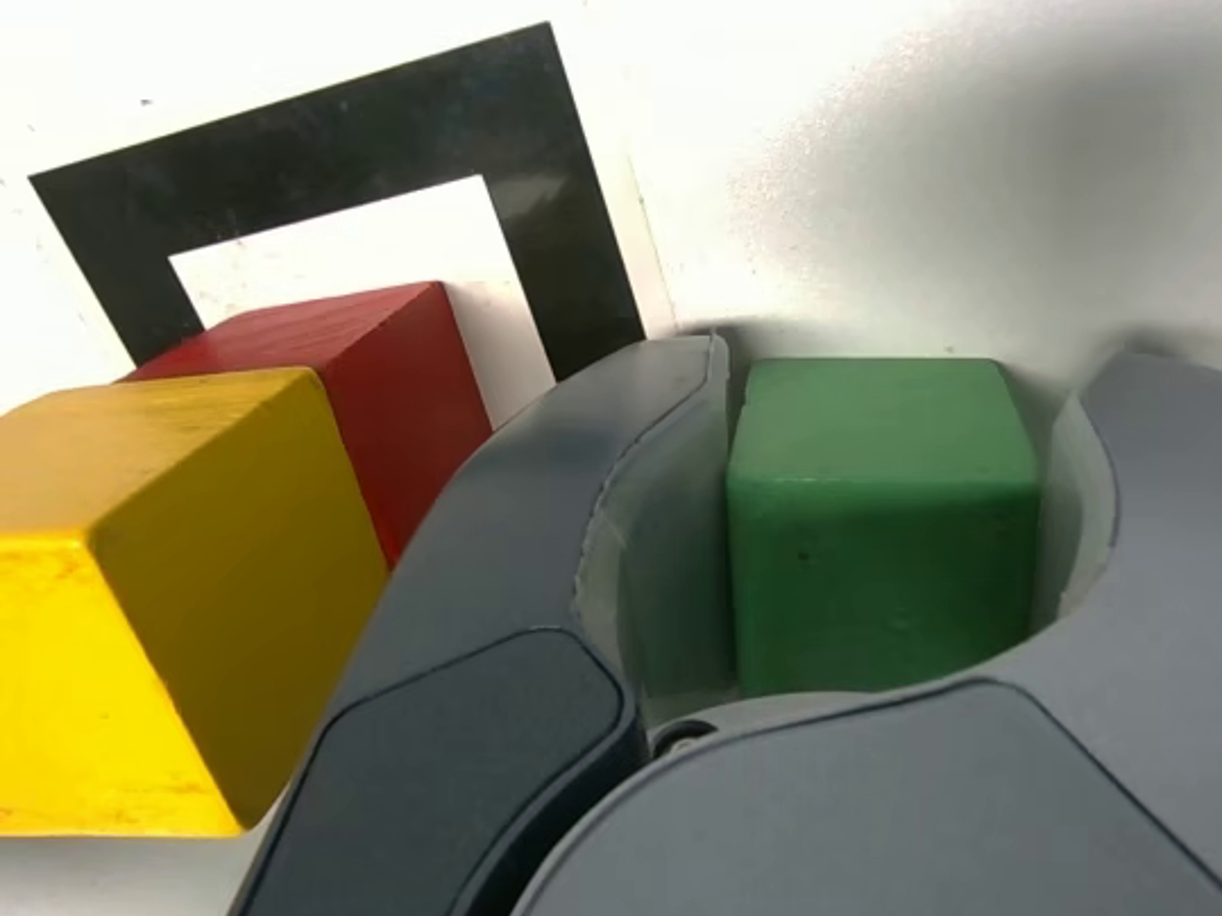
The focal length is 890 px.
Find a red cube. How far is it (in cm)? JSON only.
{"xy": [386, 352], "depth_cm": 13.0}
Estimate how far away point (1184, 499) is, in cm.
8.0
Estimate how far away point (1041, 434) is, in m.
0.147
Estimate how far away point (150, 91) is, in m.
0.141
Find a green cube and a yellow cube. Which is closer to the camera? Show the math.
Green cube: pixel (885, 472), depth ≈ 11.2 cm
Yellow cube: pixel (193, 561), depth ≈ 9.0 cm
Depths: 9.0 < 11.2
Closer: yellow cube
